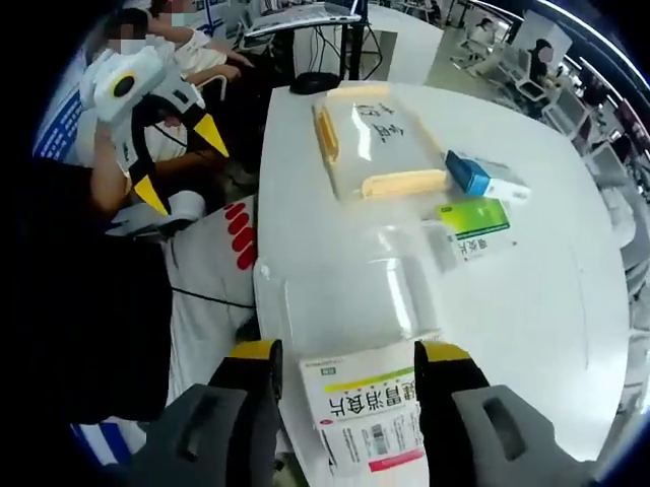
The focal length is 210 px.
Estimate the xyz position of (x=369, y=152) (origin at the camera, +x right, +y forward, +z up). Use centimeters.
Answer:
(3.0, 27.2, 12.9)

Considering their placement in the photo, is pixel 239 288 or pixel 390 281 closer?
pixel 390 281

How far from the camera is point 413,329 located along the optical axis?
0.686 feet

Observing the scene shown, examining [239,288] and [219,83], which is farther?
[219,83]

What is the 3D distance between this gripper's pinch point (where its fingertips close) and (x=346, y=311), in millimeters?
86

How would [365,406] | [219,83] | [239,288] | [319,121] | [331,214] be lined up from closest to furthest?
[365,406]
[331,214]
[319,121]
[239,288]
[219,83]

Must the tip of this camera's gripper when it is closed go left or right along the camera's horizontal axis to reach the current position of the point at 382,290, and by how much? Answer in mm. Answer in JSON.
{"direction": "right", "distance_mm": 26}

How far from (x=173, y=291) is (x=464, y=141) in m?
0.582

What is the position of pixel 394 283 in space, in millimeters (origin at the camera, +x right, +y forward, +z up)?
(51, 225, -39)

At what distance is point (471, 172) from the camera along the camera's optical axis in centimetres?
22.8

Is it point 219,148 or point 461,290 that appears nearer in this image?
point 219,148

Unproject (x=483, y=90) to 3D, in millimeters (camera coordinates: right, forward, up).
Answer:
(1974, 2003, 2257)

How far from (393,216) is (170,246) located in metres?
0.412

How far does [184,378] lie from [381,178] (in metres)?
0.428

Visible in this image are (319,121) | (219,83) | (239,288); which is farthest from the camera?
(219,83)

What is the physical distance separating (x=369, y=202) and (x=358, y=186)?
2.4cm

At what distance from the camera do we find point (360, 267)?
0.750ft

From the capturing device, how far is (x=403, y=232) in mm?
246

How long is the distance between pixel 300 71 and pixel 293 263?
164.3 centimetres

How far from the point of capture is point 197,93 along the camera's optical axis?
0.128m

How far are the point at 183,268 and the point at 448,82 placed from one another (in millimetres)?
3103

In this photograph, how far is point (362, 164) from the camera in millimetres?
264

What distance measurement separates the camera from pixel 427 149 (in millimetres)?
286

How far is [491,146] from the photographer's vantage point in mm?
330

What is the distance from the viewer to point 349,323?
208 millimetres

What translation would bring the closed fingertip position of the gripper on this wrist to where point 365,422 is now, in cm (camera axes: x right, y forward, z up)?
(0.3, 0.1, -8.4)

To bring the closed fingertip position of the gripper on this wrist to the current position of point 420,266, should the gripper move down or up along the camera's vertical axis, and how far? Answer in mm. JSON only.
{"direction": "up", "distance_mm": 34}
